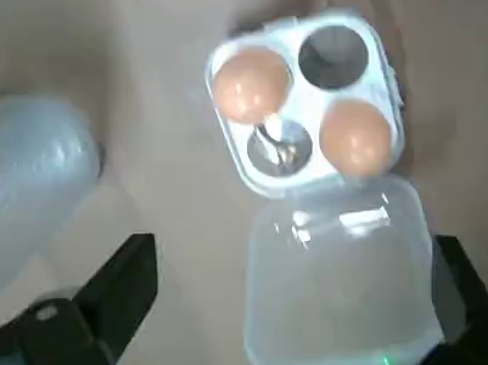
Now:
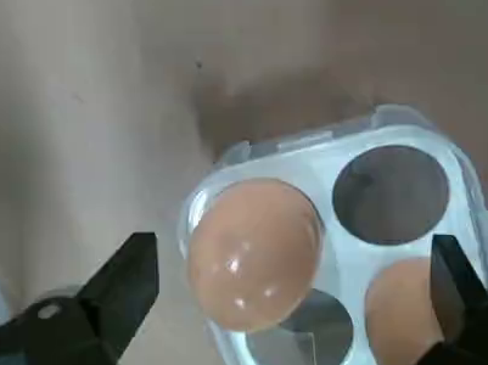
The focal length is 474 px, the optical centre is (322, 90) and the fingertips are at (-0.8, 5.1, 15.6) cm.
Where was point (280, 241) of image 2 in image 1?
[264, 75]
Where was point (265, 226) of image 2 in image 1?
[256, 68]
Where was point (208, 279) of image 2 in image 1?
[226, 94]
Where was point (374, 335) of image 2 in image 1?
[325, 146]
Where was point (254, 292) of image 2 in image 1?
[250, 102]
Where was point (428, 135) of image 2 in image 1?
[355, 18]
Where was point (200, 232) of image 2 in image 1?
[219, 74]
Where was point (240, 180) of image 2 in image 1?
[242, 46]
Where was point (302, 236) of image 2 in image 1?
[277, 74]
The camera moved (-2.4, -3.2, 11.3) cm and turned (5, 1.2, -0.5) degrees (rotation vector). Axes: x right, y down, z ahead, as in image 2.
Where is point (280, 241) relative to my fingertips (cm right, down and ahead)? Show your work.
In image 1: (264, 75)
Lens distortion: small
Corrected for the turn = (264, 75) rotated by (-5, -1.2, 0.5) degrees = (254, 116)
Parallax in y = 116 - 241 = -125 px
Pixels from centre = 116 - 90 = 26 px
Depth = (focal length · move down - pixels from centre · move ahead) / parallax = (474 · (-3.2) - 26 · 11.3) / (-125) = (-1516.8 - 293.8) / (-125) = -1810.6 / (-125) = 14.5 cm
Right of the camera = (x - centre x) · depth / focal length = (280 - 322) · 14.5 / 474 = -1.3 cm
Down from the camera = (y - centre y) · depth / focal length = (241 - 90) · 14.5 / 474 = 4.6 cm
From the fingertips = (right, down, depth) - fingertips = (-1.3, 4.6, 14.5) - (-0.8, 5.1, 15.6) = (-0.5, -0.5, -1.1) cm
Between the fingers? yes
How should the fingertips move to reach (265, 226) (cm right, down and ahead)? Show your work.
In image 1: (256, 68)
Lens distortion: small
Corrected for the turn = (256, 68) rotated by (-5, -1.2, 0.5) degrees = (246, 109)
Parallax in y = 109 - 226 = -117 px
Pixels from centre = 109 - 90 = 19 px
Depth = (focal length · move down - pixels from centre · move ahead) / parallax = (474 · (-3.2) - 19 · 11.3) / (-117) = (-1516.8 - 214.7) / (-117) = -1731.5 / (-117) = 14.8 cm
Right of the camera = (x - centre x) · depth / focal length = (265 - 322) · 14.8 / 474 = -1.8 cm
Down from the camera = (y - centre y) · depth / focal length = (226 - 90) · 14.8 / 474 = 4.2 cm
From the fingertips = (right, down, depth) - fingertips = (-1.8, 4.2, 14.8) - (-0.8, 5.1, 15.6) = (-1.0, -0.9, -0.8) cm
Between the fingers? yes
